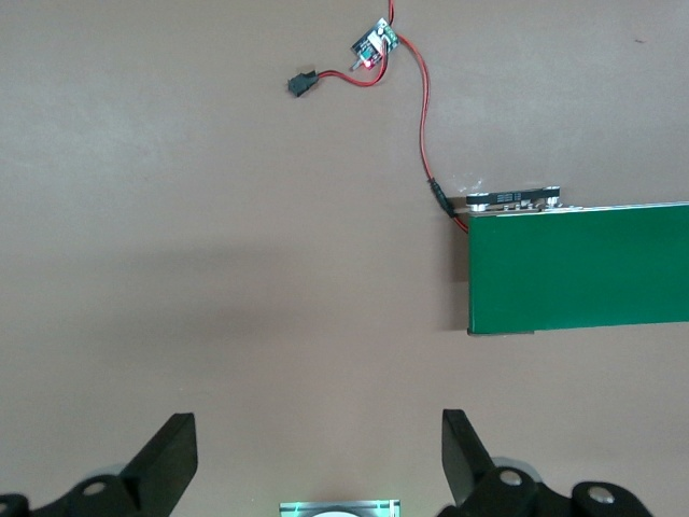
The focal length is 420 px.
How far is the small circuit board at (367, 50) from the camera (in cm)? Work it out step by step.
Real size ≈ 5.8 cm
Endpoints: (355, 62), (392, 29)
Size in pixels = sqrt((392 - 355)^2 + (62 - 29)^2) = 50 px
Distance from the camera = focal length * real size / size in pixels = 420 * 5.8 / 50 = 48.7 cm
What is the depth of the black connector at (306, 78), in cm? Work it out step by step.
Real size ≈ 3.9 cm
Endpoints: (290, 91), (315, 72)
Size in pixels = sqrt((315 - 290)^2 + (91 - 72)^2) = 31 px
Distance from the camera = focal length * real size / size in pixels = 420 * 3.9 / 31 = 52.8 cm
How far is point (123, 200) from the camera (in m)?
0.564
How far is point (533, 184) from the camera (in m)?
0.552
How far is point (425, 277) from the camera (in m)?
0.584
